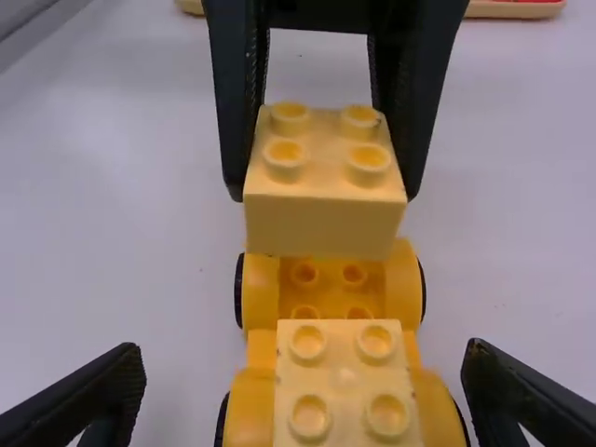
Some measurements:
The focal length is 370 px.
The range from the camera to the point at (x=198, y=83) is 260 mm.
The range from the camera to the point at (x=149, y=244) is 161 mm.
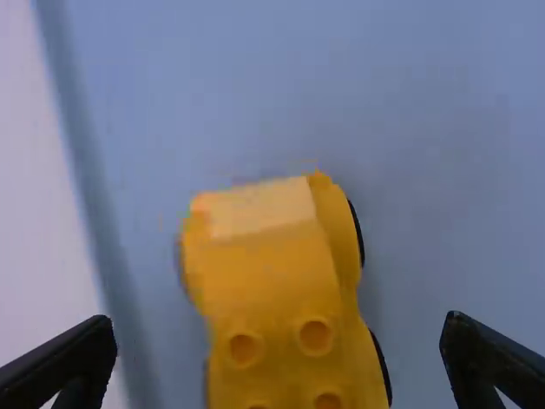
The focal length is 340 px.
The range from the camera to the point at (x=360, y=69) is 141 mm.
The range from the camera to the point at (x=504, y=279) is 133 mm.
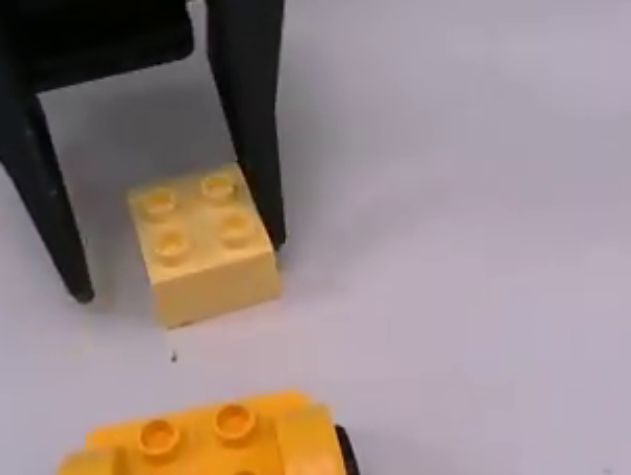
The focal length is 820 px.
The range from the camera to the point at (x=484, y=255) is 227 mm.
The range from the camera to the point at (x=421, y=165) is 254 mm.
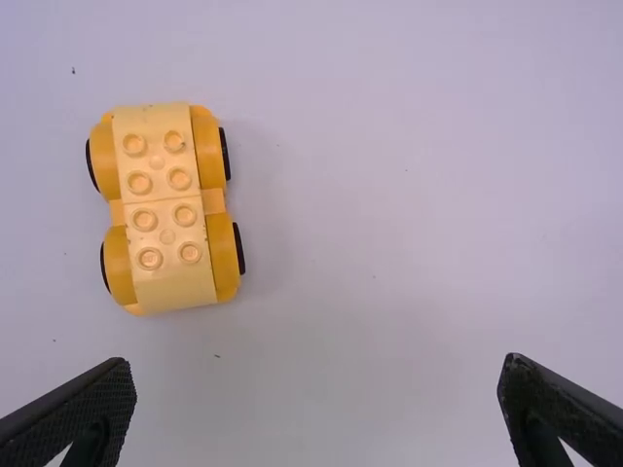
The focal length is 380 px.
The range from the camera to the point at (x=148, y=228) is 154 mm.
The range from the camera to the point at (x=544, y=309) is 242 mm.
